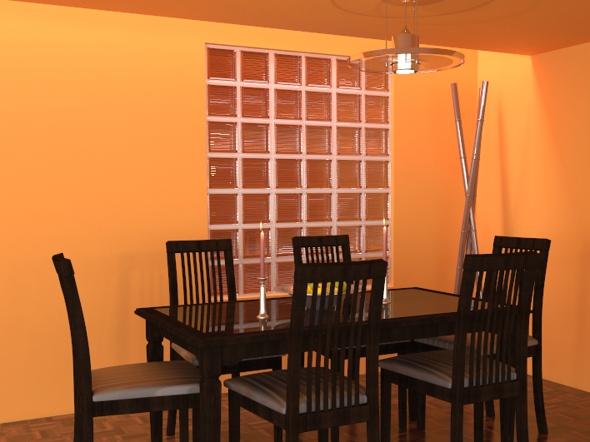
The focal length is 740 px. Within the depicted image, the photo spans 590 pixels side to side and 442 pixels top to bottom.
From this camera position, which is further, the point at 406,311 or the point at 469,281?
the point at 406,311

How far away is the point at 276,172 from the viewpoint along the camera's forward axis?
377 cm

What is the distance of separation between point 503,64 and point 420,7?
4.57 ft

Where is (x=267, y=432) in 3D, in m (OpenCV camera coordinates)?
(-0.12, 0.88, 3.04)

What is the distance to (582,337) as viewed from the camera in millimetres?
3659

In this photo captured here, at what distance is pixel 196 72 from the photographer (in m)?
3.55

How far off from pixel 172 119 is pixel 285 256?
0.90 metres

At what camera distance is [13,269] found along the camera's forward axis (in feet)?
10.5

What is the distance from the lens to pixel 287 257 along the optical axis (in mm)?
3809

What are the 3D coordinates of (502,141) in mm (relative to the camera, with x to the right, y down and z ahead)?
(1163, -442, 4141)

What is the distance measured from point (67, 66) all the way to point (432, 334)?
78.0 inches

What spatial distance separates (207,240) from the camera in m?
3.09

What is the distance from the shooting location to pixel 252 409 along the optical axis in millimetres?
2219

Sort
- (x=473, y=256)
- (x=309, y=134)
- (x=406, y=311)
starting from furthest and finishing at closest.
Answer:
1. (x=309, y=134)
2. (x=406, y=311)
3. (x=473, y=256)

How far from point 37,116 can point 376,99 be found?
176cm

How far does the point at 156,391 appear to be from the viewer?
2.23 metres

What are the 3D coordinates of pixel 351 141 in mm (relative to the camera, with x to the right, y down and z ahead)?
(301, -427, 3966)

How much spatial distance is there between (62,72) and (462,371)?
215 centimetres

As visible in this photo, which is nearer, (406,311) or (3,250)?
(406,311)

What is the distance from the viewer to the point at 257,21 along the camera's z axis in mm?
3130

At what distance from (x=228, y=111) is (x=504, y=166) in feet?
5.22

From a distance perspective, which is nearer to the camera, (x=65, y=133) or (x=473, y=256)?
(x=473, y=256)

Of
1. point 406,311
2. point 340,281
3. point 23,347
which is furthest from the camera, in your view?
point 23,347
